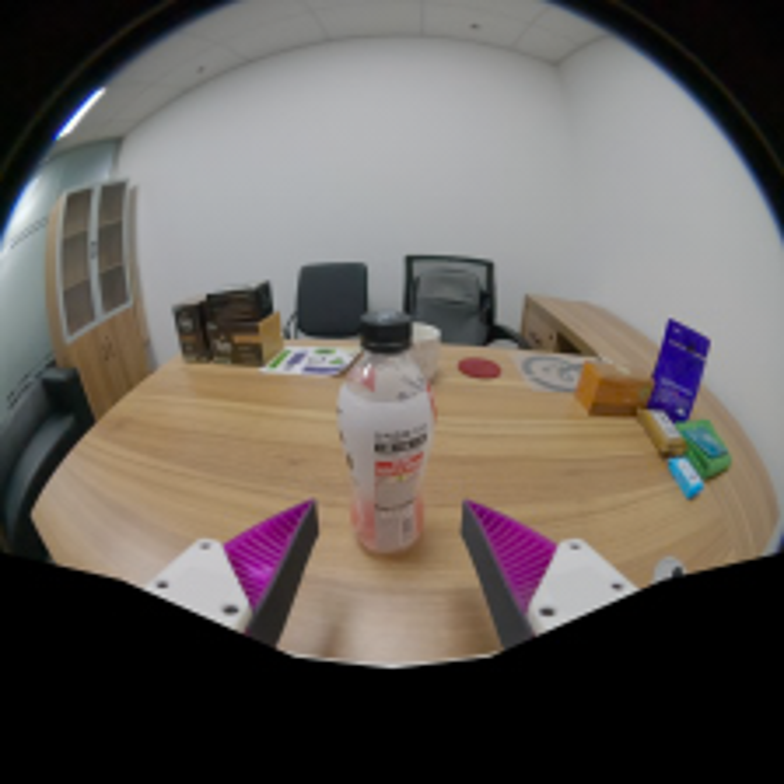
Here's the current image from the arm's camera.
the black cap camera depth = 16.5 cm
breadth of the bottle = 5.6 cm
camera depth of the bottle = 17.2 cm
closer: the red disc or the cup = the cup
